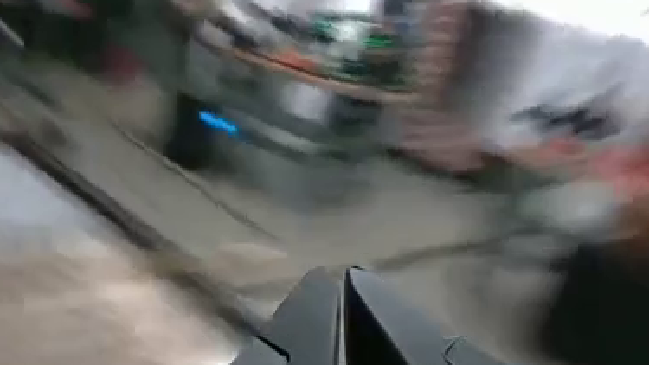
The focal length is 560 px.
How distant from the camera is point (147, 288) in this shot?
492 mm

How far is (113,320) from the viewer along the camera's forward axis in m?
0.429

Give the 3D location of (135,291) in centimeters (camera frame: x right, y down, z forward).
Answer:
(-16.4, 9.5, 48.0)

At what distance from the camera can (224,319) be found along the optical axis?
0.472 metres

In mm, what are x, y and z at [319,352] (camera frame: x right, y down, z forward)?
(-1, 21, 70)

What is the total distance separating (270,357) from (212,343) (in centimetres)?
38.6

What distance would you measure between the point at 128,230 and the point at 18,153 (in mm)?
289

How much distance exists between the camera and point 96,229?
585 millimetres

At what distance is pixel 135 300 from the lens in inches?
18.36

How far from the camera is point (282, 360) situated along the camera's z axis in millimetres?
67

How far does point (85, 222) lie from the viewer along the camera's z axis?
0.598 meters

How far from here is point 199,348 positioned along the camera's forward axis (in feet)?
1.376

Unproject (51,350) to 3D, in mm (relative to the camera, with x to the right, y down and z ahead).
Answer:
(-189, 116, 375)

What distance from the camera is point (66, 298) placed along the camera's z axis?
17.46 inches

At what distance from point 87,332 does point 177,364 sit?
7.3 centimetres
